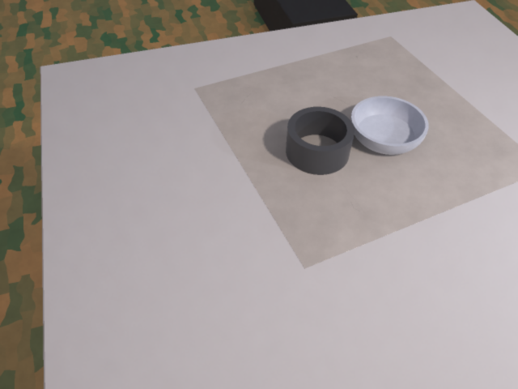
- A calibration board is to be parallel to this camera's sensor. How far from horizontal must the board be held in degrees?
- 41°
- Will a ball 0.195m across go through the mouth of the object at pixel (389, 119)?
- nope
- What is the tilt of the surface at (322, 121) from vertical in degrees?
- 0°
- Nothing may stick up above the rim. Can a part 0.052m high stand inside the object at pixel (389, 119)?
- nope
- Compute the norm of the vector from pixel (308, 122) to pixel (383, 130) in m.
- 0.123m
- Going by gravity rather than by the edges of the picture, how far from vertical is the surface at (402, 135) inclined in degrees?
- 90°
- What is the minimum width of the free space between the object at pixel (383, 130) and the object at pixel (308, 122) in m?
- 0.011m
